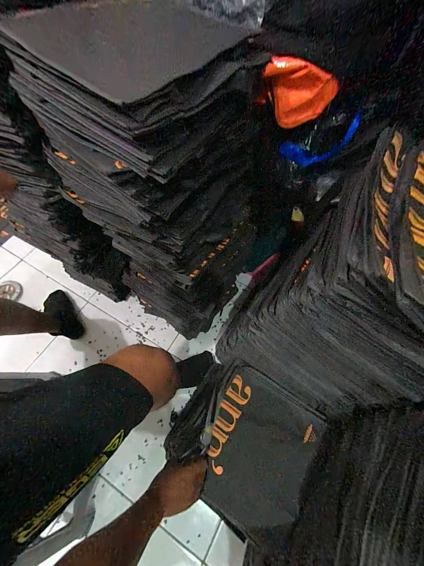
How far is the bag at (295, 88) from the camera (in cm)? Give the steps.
Edges: (264, 85), (338, 85)
Real size ~ 14.3 cm
Apparent size = 338 - 264 = 74 px
Focal length ~ 230 px
Distance = focal length * real size / apparent size = 230 * 14.3 / 74 = 44.4 cm
